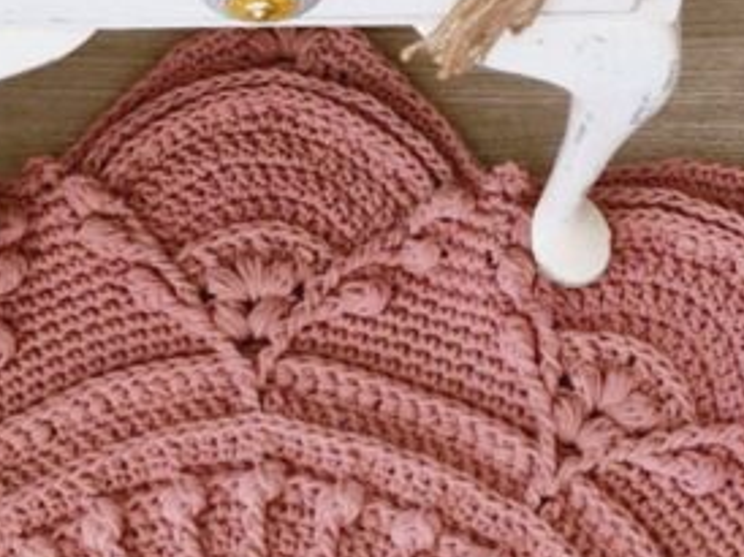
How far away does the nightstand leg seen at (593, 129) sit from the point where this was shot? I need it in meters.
1.669
